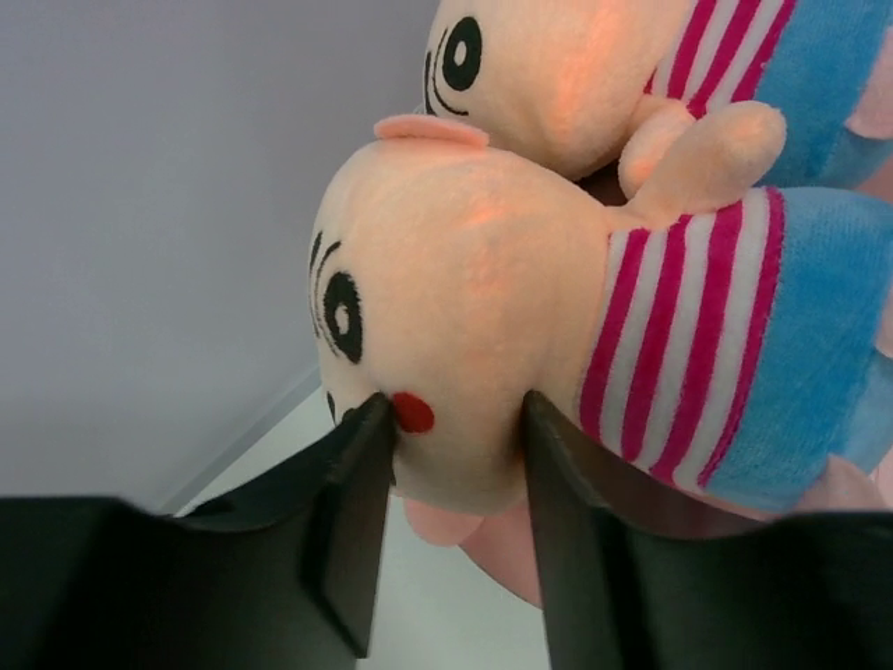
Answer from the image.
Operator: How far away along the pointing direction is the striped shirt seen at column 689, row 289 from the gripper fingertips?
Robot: 0.9 cm.
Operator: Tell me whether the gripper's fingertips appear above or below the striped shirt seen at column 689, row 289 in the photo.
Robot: Below.
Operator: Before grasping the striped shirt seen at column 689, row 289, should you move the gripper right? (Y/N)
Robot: Y.
